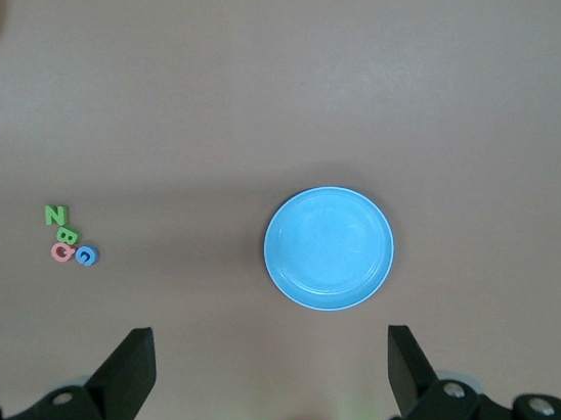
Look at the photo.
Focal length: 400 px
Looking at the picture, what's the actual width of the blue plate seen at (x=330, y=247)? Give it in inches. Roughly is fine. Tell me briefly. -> In reality, the blue plate seen at (x=330, y=247) is 8 in wide.
